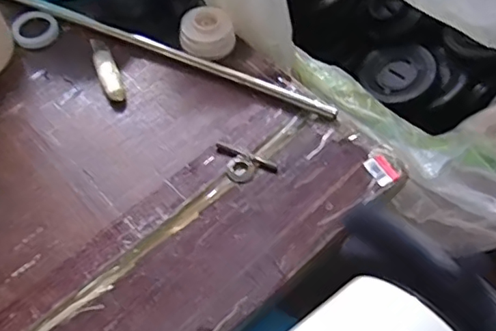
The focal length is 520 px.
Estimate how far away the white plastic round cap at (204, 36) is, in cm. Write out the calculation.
Opposite edges: (178, 34), (235, 34)
Real span ≈ 6.8 cm
Span in pixels = 235 - 178 = 57 px
Depth = focal length · real span / span in pixels = 520 · 6.8 / 57 = 62.0 cm
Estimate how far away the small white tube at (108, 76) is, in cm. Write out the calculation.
Opposite edges: (94, 38), (120, 105)
Real span ≈ 8.5 cm
Span in pixels = √((120 - 94)² + (105 - 38)²) = 72 px
Depth = focal length · real span / span in pixels = 520 · 8.5 / 72 = 61.4 cm
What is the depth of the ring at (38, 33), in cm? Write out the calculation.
Opposite edges: (11, 30), (60, 30)
Real span ≈ 6.1 cm
Span in pixels = 60 - 11 = 49 px
Depth = focal length · real span / span in pixels = 520 · 6.1 / 49 = 64.7 cm
